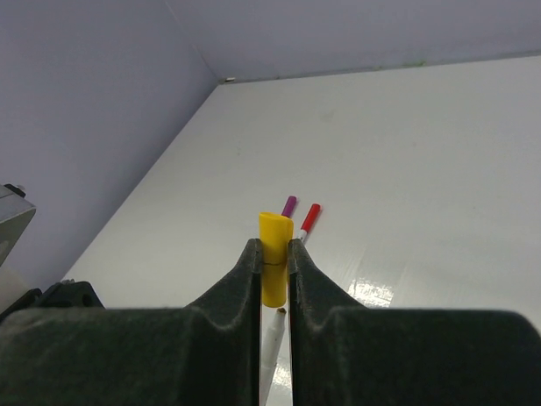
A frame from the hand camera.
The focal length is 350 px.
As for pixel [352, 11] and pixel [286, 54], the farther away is pixel [286, 54].
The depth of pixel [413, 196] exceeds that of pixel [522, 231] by 8.1 cm.
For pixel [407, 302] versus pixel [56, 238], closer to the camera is pixel [407, 302].
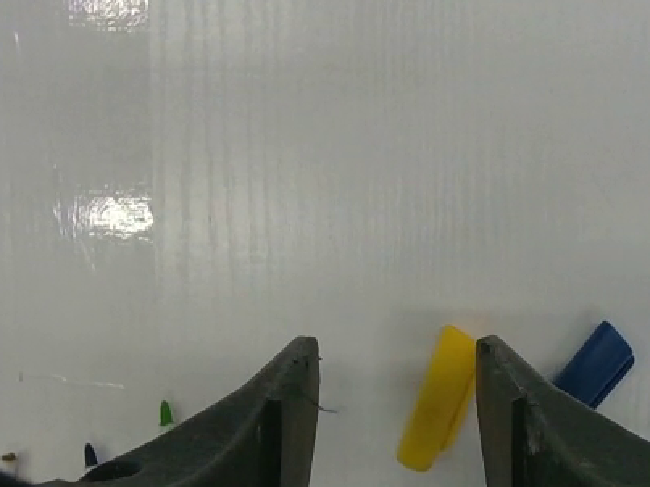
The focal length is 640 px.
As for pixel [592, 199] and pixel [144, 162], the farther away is pixel [144, 162].
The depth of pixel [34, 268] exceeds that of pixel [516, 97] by 4.0 cm.
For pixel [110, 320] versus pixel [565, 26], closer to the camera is pixel [565, 26].
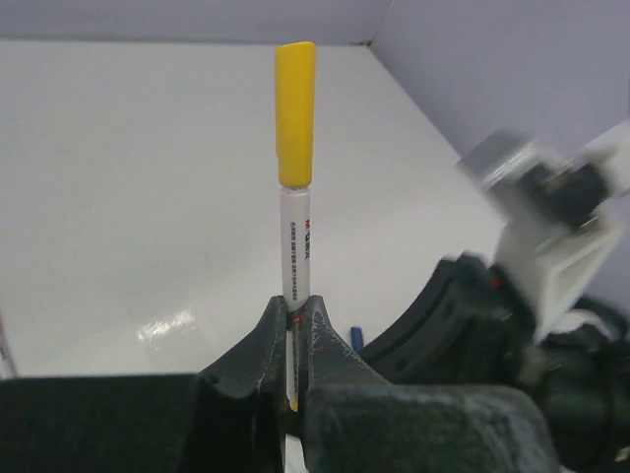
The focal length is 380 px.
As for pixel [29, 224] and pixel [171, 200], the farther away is pixel [171, 200].
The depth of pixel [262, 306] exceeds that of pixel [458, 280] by 20.1 cm.
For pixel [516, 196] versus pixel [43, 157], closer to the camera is pixel [516, 196].
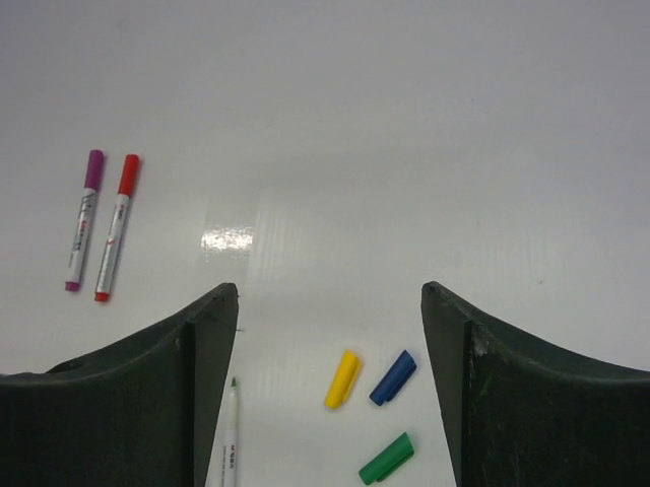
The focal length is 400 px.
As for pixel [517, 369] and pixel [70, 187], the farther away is pixel [70, 187].
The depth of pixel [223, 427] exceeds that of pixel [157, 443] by 21.2 cm.
